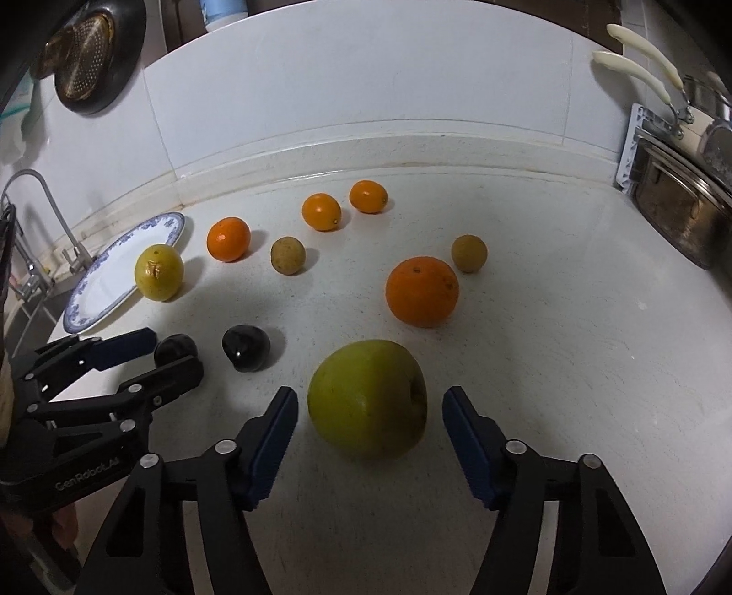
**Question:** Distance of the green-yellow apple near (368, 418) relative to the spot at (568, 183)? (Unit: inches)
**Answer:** 16.4 in.

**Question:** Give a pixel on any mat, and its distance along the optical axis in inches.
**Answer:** The camera can't see the mat from here.

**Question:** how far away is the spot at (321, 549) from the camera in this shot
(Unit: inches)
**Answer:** 3.5 in.

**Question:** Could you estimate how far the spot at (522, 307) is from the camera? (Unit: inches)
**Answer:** 6.5 in.

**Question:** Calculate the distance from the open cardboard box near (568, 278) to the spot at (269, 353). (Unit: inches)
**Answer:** I can't see the open cardboard box here.

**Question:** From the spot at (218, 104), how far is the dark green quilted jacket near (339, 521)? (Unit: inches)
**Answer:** This photo doesn't show any dark green quilted jacket.

